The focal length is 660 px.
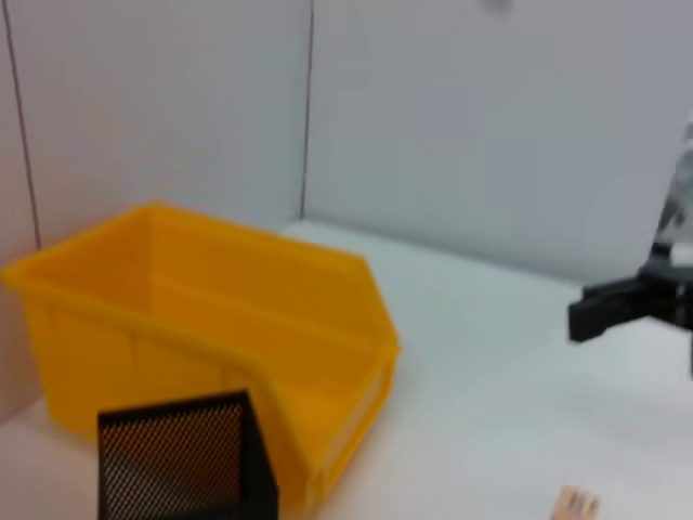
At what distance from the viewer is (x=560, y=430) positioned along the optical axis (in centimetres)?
49.4

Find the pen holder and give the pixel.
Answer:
(178, 466)

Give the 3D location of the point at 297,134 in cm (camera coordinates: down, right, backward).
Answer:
(-15.4, -5.0, -78.8)

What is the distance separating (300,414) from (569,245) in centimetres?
39.8

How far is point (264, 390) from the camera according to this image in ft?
1.133

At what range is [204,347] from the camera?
0.355 m

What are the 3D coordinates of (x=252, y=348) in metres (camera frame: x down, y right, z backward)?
(0.066, -0.067, -0.512)

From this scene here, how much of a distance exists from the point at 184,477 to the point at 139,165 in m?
0.277

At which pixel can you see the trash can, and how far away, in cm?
(217, 313), 51.5 cm

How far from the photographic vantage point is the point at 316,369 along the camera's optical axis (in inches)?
19.28

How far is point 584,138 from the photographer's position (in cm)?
68.2

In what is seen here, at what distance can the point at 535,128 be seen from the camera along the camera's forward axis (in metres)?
0.696

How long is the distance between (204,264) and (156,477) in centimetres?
20.1

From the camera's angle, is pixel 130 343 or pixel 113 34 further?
pixel 113 34

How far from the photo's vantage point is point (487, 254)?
76.9cm

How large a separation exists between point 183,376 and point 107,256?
5.62 inches

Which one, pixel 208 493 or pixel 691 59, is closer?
pixel 208 493

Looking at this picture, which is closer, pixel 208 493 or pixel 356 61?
pixel 208 493

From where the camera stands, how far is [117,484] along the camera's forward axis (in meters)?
0.313
